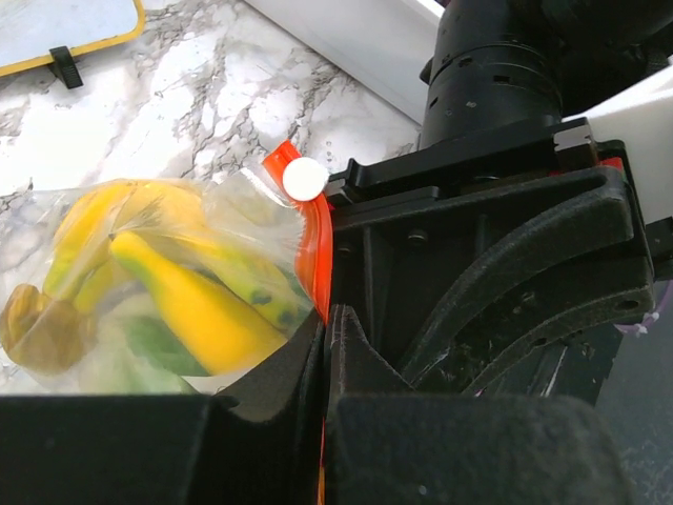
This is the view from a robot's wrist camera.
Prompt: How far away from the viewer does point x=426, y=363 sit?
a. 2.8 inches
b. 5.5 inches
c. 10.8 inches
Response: b

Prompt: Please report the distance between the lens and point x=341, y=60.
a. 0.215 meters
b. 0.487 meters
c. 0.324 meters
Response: b

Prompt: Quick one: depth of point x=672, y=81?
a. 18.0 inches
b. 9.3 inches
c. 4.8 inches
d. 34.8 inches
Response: c

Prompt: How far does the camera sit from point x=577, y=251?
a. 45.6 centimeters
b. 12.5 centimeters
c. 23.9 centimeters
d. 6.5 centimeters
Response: b

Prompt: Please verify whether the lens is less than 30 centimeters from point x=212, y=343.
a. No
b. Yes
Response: b

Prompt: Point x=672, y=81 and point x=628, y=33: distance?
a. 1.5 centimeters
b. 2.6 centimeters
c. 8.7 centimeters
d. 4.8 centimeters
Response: d

